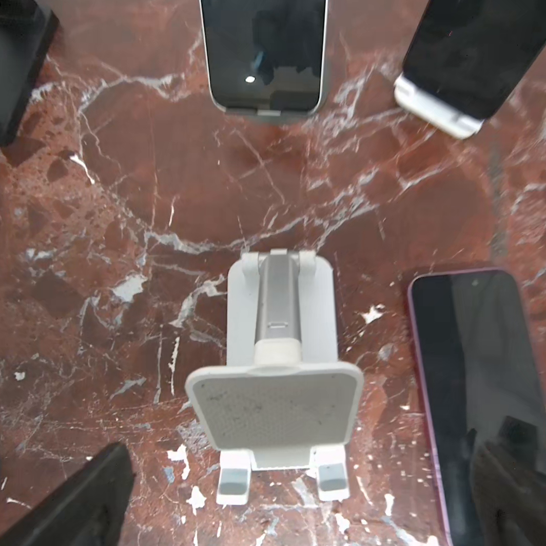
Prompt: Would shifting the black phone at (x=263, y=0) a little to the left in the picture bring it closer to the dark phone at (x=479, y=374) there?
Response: no

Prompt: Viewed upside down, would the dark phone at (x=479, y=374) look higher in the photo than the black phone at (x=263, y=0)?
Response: yes

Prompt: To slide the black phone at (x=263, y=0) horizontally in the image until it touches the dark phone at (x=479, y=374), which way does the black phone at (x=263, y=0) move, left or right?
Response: right

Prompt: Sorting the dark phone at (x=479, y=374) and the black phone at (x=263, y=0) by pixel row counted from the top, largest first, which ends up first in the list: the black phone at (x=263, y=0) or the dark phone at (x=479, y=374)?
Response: the dark phone

